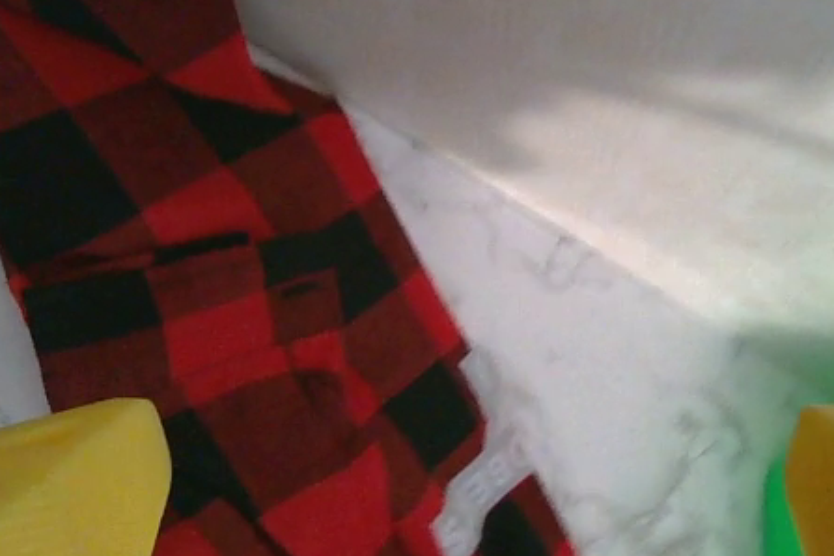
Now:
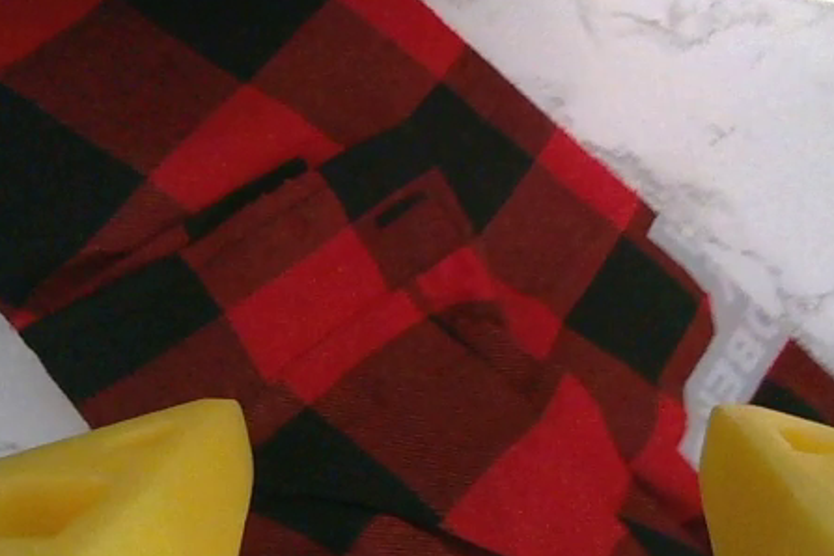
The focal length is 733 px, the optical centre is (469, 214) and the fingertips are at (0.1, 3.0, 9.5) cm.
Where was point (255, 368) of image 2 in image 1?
[168, 369]
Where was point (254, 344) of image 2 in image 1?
[174, 351]
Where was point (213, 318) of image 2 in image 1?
[153, 324]
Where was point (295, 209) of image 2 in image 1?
[232, 267]
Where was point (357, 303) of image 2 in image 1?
[250, 346]
